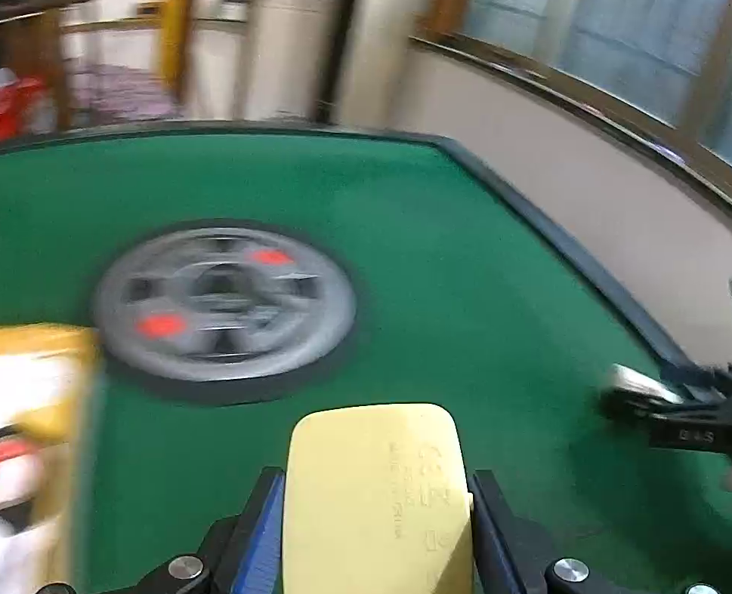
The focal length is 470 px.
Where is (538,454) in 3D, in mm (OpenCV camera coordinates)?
(122, 109, 297)

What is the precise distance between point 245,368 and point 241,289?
0.088 metres

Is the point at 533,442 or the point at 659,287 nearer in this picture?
the point at 533,442

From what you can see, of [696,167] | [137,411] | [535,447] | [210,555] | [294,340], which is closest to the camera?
[210,555]

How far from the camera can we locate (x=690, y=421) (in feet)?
0.724

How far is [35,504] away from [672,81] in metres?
1.597

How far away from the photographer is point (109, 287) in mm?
345

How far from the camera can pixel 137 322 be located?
320 mm

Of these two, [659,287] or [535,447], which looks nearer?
[535,447]

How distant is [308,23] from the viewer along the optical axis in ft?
6.587

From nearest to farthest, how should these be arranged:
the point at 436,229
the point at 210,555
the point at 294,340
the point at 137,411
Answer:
the point at 210,555 → the point at 137,411 → the point at 294,340 → the point at 436,229

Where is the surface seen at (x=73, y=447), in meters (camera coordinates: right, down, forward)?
(-0.154, 0.074, 0.198)

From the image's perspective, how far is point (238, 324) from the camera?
0.339m

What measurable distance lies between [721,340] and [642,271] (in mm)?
295

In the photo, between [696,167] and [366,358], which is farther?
[696,167]

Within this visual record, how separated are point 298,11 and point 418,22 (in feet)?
1.890

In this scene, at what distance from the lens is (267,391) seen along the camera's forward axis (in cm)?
29.6

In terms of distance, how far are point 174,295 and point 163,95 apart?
1852mm

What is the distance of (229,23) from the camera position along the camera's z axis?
1840mm

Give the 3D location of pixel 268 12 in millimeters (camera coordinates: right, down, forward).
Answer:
(-465, -1386, 1898)

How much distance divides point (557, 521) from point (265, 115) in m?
2.329

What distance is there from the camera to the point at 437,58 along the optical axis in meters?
1.845

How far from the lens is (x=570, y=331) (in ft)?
1.403
